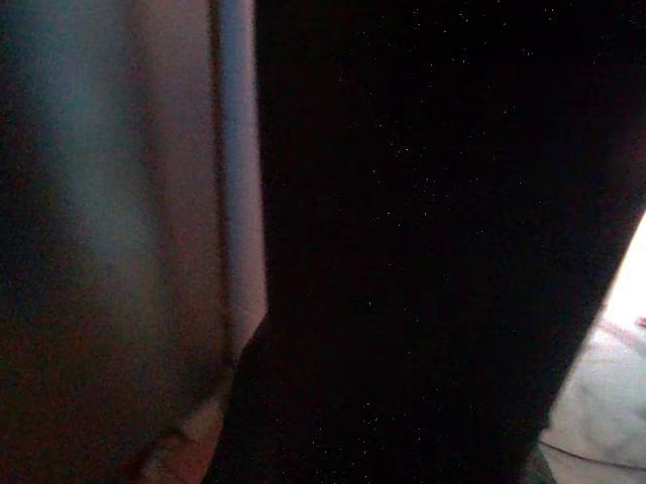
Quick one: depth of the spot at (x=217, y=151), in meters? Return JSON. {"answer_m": 0.754}
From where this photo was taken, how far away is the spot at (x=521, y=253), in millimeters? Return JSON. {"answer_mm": 45}
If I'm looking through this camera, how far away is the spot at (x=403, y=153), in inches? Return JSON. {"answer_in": 1.7}
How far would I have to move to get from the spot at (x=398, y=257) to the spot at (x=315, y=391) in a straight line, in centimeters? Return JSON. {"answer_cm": 2.3}
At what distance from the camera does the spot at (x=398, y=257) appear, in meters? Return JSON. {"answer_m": 0.047}
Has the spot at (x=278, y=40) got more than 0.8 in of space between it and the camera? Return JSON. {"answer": true}
